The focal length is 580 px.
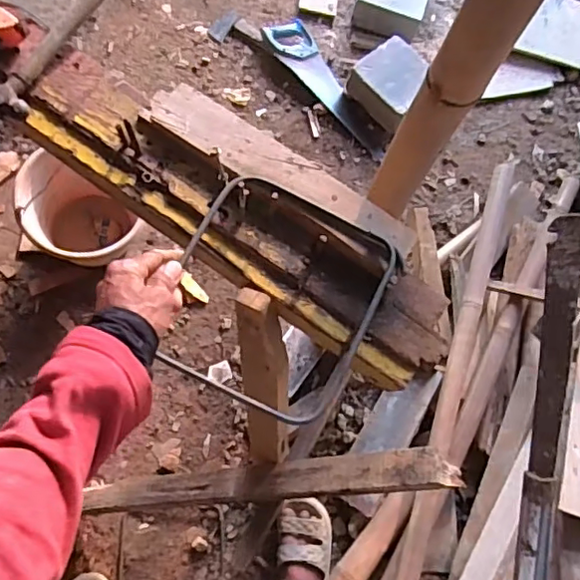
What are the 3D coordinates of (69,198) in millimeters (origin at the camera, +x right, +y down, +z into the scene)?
(-556, -230, 1463)

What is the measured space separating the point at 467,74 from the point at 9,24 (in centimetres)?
50.7

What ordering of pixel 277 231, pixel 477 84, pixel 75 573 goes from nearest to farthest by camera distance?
1. pixel 477 84
2. pixel 277 231
3. pixel 75 573

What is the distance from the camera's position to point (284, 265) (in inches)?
24.34

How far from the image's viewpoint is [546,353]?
497 mm

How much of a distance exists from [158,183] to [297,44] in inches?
52.33

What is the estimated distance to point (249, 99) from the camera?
1.751 m

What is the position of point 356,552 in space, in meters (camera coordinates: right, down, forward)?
(0.142, 0.564, 1.248)

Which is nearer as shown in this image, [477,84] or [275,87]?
[477,84]

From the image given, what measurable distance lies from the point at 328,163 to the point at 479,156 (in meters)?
0.470

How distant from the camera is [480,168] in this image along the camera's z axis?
1.741m

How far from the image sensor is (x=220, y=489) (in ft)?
3.453

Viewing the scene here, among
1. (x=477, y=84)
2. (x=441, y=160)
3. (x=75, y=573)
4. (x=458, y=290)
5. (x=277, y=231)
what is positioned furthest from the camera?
(x=441, y=160)

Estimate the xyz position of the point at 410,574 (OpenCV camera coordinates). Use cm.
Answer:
(24.0, 56.9, 116.2)

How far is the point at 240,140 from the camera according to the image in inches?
25.42

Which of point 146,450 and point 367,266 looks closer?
point 367,266

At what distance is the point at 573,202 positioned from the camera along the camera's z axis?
158.1 cm

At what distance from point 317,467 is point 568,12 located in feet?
6.077

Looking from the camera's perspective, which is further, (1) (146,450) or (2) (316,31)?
(2) (316,31)

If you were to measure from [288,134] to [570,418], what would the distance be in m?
1.061

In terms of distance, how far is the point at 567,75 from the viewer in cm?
194.5

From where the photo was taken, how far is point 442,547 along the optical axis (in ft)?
4.384

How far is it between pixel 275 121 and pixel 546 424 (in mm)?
1413
